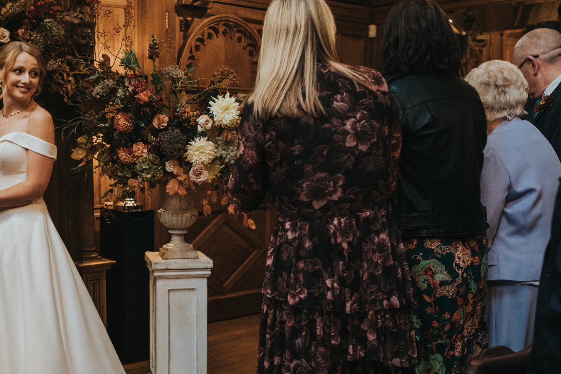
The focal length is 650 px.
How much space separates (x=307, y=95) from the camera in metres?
1.84

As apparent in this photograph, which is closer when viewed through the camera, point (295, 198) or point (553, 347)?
point (553, 347)

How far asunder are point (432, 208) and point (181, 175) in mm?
1653

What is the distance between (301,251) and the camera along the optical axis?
6.15 ft

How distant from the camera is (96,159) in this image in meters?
3.88

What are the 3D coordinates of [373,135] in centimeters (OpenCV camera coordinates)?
(25, -14, 188)

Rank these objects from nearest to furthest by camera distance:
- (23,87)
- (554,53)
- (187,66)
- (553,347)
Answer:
(553,347)
(23,87)
(554,53)
(187,66)

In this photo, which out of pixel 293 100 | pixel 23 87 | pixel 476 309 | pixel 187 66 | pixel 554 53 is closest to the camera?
pixel 293 100

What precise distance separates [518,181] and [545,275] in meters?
1.17

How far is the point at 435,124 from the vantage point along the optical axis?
211 cm

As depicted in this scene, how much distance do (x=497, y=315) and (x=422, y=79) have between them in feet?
2.95

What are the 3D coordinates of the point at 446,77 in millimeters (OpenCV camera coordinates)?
(514, -343, 2182)

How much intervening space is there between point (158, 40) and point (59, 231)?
1.78 m

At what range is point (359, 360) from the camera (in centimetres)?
190

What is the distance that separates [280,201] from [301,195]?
0.08 m

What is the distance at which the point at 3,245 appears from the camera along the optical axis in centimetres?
262

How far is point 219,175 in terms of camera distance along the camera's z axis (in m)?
3.46

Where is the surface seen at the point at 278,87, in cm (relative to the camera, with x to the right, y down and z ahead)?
(-1, -28, 186)

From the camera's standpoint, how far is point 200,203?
527cm

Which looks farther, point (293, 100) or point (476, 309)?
point (476, 309)

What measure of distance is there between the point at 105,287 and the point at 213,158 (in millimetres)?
1381

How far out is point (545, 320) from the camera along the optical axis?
1.16m

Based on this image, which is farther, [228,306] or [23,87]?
[228,306]
